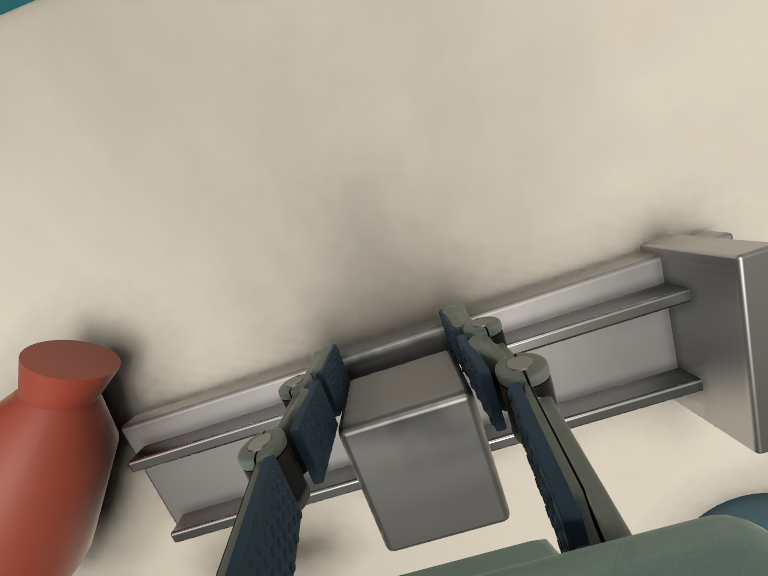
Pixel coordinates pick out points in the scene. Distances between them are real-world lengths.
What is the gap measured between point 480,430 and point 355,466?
5.5 centimetres

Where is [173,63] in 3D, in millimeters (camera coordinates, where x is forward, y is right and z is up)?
(168, -106, 113)

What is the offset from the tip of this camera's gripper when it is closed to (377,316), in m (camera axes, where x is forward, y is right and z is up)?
(0.032, -0.009, 0.020)

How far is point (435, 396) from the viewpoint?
0.458ft

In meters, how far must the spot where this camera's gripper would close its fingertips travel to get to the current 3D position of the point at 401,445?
0.039

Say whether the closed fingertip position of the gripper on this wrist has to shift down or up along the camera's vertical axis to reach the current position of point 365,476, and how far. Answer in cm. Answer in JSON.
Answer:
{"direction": "down", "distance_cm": 4.4}

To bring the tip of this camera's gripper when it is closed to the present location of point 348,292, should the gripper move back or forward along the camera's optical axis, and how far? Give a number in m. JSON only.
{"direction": "forward", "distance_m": 0.029}

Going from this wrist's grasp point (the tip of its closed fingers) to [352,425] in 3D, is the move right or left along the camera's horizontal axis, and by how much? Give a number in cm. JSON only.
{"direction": "left", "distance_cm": 1.8}

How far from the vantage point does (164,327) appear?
0.655 feet

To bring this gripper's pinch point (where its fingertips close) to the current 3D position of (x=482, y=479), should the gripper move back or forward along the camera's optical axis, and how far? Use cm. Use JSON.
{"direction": "back", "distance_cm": 2.2}

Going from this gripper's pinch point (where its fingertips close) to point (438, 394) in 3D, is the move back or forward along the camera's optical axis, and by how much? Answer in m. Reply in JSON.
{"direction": "back", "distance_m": 0.026}

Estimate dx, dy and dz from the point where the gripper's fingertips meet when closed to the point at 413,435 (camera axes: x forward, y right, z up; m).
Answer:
(-0.027, 0.007, -0.025)

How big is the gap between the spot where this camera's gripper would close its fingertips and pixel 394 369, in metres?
0.010

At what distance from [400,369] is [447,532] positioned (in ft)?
0.244

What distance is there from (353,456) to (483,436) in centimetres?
5.6

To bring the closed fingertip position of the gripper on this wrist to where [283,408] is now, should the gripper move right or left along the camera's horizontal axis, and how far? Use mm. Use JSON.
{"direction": "left", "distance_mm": 61}

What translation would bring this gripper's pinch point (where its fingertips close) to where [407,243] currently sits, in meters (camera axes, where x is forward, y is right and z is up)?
(0.023, 0.008, 0.062)

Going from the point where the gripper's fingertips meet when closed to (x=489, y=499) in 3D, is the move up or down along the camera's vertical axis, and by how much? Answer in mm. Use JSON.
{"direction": "down", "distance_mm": 56}

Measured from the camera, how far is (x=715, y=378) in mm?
167

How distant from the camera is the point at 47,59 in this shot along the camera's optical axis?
0.168 m
